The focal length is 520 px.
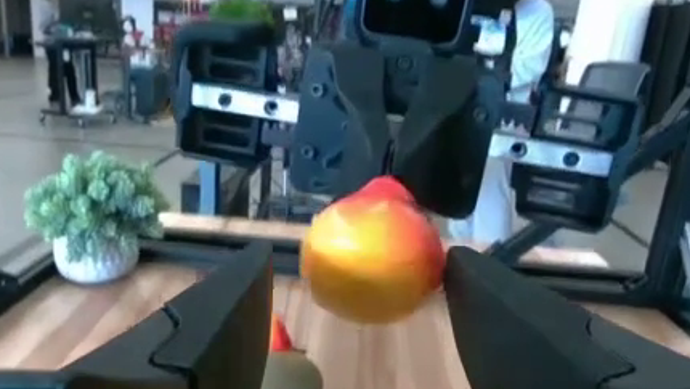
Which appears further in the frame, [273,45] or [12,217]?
[12,217]

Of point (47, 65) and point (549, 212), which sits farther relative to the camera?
point (47, 65)

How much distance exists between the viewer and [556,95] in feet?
0.681

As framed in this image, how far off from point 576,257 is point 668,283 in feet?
0.414

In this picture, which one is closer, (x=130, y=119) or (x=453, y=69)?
(x=453, y=69)

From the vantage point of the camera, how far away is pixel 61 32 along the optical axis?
16.003 ft

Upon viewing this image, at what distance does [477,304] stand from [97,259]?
0.563 m

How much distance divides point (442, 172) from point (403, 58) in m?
0.053

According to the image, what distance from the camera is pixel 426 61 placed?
0.218m

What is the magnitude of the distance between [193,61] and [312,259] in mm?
135

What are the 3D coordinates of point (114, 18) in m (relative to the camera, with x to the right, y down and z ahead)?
(-2.243, -1.712, 4.882)

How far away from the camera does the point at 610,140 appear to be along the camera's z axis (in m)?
0.213

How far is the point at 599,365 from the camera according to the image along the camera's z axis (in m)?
0.062

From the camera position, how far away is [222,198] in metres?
1.910

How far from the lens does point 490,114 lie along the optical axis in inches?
7.88

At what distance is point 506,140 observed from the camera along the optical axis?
21.5cm

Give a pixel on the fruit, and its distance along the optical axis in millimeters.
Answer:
(371, 261), 111 millimeters

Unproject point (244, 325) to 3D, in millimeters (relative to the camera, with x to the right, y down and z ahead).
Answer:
(-16, 20, 80)
